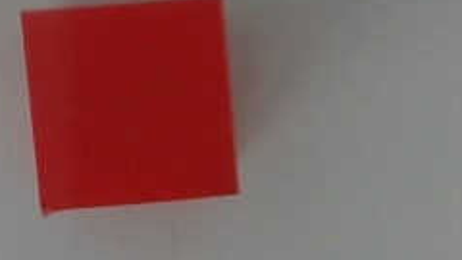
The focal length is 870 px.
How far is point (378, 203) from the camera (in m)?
0.265
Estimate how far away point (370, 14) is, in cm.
25.9
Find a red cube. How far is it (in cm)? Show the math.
Pixel: (129, 103)
Edge pixels: (121, 5), (141, 203)
Apparent span = sqrt((141 - 121)^2 + (203 - 5)^2) = 199 px
Physical span ≈ 4.8 cm
Depth = focal length * physical span / apparent span = 870 * 4.8 / 199 = 21.0 cm
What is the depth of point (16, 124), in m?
0.263
